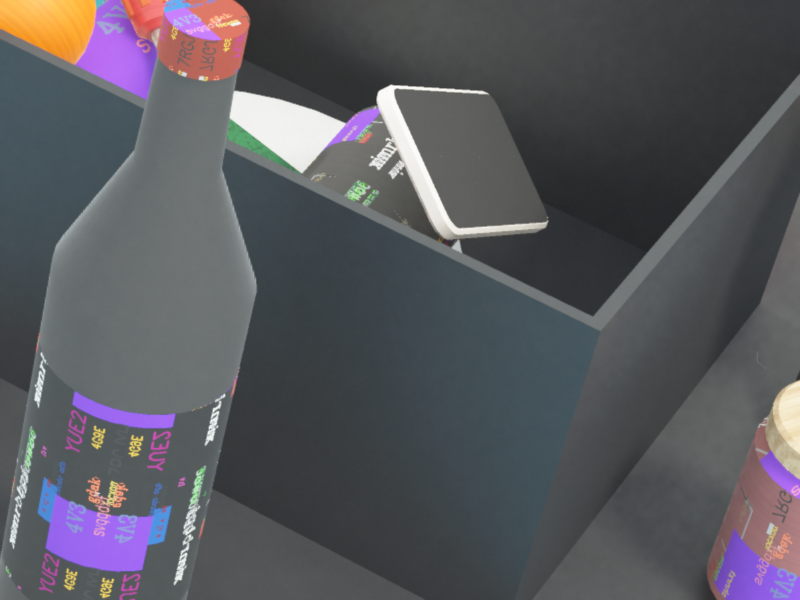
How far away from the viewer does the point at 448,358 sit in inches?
47.49

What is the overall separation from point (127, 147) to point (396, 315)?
0.132 metres

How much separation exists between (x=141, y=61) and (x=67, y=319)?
0.864 feet

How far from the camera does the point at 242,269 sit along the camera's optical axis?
109.7cm

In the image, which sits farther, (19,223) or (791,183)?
(791,183)

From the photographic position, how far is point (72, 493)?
112.9cm

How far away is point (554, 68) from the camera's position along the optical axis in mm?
1475

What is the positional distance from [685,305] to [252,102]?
0.972ft

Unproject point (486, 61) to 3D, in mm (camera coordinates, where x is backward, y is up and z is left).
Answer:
(-1492, 118, -43)

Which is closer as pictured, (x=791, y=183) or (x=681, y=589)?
(x=681, y=589)

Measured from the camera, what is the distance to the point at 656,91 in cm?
145.4

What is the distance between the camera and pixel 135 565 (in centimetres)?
115.0

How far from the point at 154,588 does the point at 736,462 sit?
0.341 metres

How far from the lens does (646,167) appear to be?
147.8 centimetres

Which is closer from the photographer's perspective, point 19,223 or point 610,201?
point 19,223

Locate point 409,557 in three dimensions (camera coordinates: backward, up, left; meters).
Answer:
(-1.268, -0.109, -0.004)

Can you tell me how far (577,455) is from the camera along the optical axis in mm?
1236

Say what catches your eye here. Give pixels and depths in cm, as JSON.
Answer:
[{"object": "bottle", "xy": [139, 345], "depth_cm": 108.1}]
